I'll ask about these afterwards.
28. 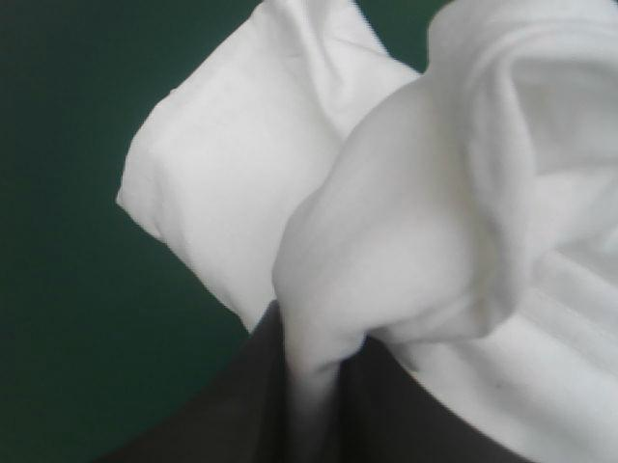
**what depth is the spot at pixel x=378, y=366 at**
0.09 m

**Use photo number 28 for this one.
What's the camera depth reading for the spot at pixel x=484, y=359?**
0.13 m

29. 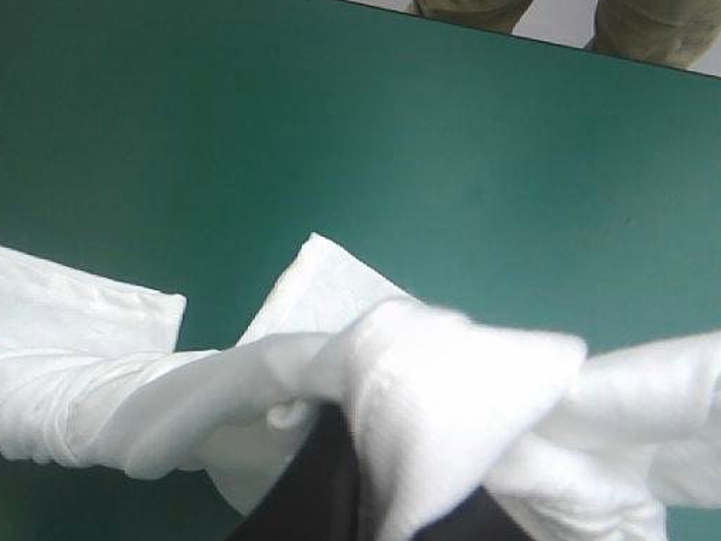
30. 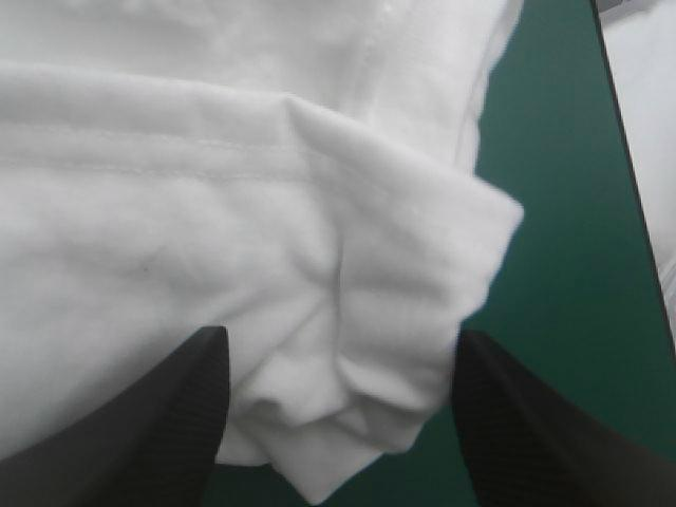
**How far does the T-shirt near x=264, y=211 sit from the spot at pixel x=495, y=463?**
0.08 m

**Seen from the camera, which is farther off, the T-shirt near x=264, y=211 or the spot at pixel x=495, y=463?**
the T-shirt near x=264, y=211

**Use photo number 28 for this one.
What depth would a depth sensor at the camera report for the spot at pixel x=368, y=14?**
0.23 m

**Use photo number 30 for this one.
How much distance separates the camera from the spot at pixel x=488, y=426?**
0.10 m

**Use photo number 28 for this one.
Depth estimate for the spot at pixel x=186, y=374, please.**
0.22 m

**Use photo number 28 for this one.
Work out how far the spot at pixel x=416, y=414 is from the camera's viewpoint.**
0.07 m

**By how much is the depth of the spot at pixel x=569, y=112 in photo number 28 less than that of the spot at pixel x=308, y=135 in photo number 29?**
0.37 m

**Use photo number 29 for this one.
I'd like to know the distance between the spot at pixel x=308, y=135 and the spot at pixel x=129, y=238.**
0.14 m

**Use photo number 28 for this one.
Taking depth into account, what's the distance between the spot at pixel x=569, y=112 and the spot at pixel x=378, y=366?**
0.08 m

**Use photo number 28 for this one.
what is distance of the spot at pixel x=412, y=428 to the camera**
0.07 m

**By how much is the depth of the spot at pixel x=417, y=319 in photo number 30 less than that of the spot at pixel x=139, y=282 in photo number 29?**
0.33 m

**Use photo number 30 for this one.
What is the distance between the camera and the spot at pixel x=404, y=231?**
0.12 m

